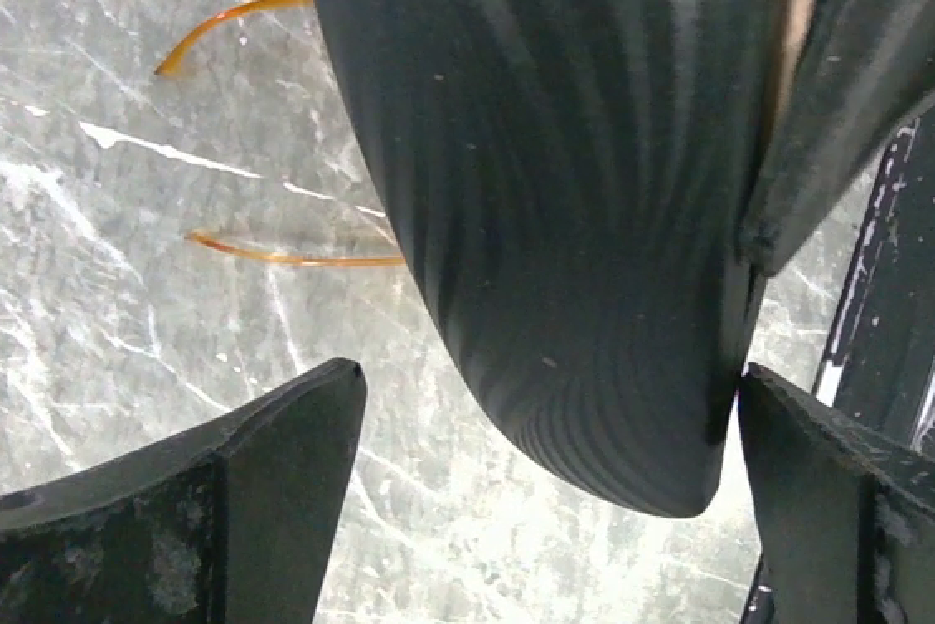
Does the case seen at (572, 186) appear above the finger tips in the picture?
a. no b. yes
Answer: b.
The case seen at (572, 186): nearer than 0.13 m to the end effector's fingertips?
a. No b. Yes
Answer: b.
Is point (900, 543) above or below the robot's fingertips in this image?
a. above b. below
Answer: b.
